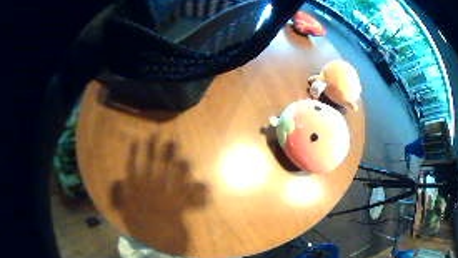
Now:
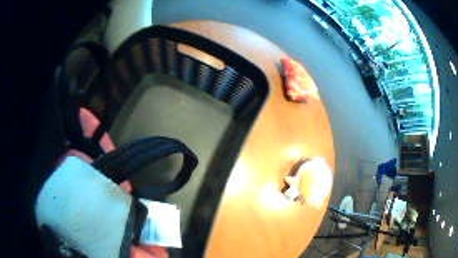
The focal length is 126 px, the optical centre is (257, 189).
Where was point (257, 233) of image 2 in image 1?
hidden
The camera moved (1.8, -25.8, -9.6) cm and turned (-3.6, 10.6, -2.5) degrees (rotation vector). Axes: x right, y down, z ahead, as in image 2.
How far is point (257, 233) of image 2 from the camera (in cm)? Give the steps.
In image 1: hidden, so can't triangulate
Depth by eye ≈ 34.6 cm
